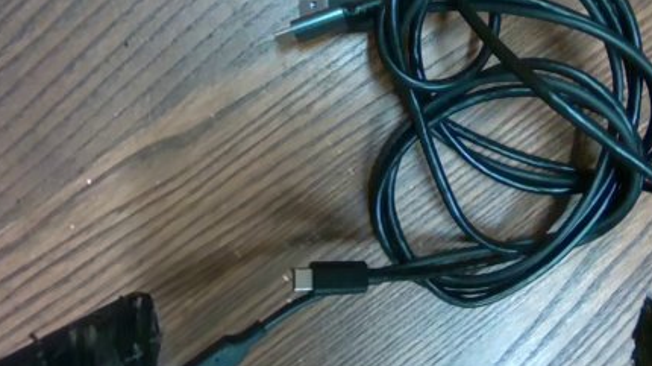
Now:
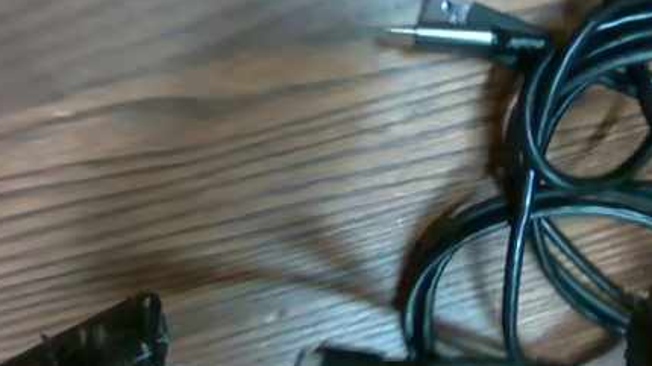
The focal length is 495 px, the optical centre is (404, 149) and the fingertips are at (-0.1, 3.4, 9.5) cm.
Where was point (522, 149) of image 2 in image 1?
[395, 76]
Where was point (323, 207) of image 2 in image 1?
[290, 180]
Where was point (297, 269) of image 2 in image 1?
[291, 232]
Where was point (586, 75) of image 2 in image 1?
[419, 9]
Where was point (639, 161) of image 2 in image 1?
[483, 52]
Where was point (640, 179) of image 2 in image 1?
[488, 66]
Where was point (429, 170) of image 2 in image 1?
[355, 125]
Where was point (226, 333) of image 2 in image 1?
[259, 300]
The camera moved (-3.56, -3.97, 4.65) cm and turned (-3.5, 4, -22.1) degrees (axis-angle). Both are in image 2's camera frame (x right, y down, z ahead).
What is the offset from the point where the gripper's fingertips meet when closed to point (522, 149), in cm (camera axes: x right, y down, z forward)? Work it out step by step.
Match in image 1: (395, 76)
Lens distortion: small
With the camera's turn undone = (395, 76) rotated by (3.5, -4, 22.1) degrees = (395, 41)
Parallax in x = 395 − 522 = -127 px
Pixels from centre = 395 − 404 = -9 px
Depth = (focal length × move right − pixels from centre × move ahead) ÷ parallax = (495 × (-3.56) − (-9) × 4.65) ÷ (-127) = (-1762.2 − (-41.85)) ÷ (-127) = -1720.35 ÷ (-127) = 13.5 cm
Right of the camera = (x − centre x) × depth ÷ focal length = (522 − 404) × 13.5 ÷ 495 = 3.2 cm
Down from the camera = (y − centre y) × depth ÷ focal length = (149 − 149) × 13.5 ÷ 495 = 0.0 cm
Offset = (right, down, depth) − fingertips = (3.2, 0.0, 13.5) − (-0.1, 3.4, 9.5) = (3.3, -3.4, 4.0) cm
Would closing now pinch that exact spot? no
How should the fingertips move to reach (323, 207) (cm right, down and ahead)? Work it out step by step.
Match in image 1: (290, 180)
Lens distortion: small
With the camera's turn undone = (290, 180) rotated by (3.5, -4, 22.1) degrees = (256, 98)
Parallax in y = 98 − 207 = -109 px
Pixels from centre = 98 − 149 = -51 px
Depth = (focal length × move down − pixels from centre × move ahead) ÷ parallax = (495 × (-3.97) − (-51) × 4.65) ÷ (-109) = (-1965.15 − (-237.15)) ÷ (-109) = -1728 ÷ (-109) = 15.9 cm
Right of the camera = (x − centre x) × depth ÷ focal length = (323 − 404) × 15.9 ÷ 495 = -2.6 cm
Down from the camera = (y − centre y) × depth ÷ focal length = (207 − 149) × 15.9 ÷ 495 = 1.9 cm
Offset = (right, down, depth) − fingertips = (-2.6, 1.9, 15.9) − (-0.1, 3.4, 9.5) = (-2.5, -1.5, 6.4) cm
Would closing now pinch that exact spot? no
